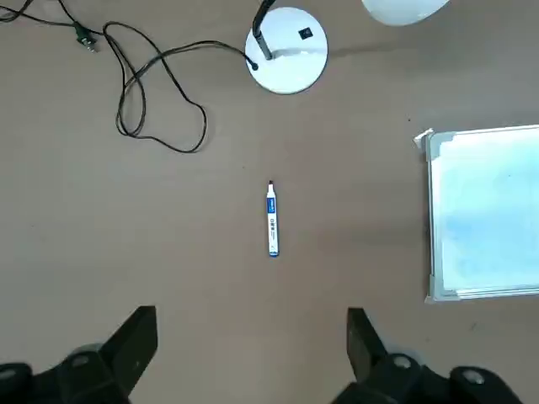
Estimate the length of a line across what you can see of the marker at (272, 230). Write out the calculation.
Actual size ≈ 13.6 cm
Opposite edges: (270, 181), (274, 257)
Apparent size = √((274 − 270)² + (257 − 181)²) = 76 px
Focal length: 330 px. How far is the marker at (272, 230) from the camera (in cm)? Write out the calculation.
Distance = focal length × actual size ÷ apparent size = 330 × 13.6 ÷ 76 = 59.1 cm
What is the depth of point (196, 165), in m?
0.589
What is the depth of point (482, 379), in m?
0.087
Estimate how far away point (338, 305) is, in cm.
60.1
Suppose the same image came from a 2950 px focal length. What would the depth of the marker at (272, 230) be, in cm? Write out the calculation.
Distance = focal length × actual size ÷ apparent size = 2950 × 13.6 ÷ 76 = 527.9 cm
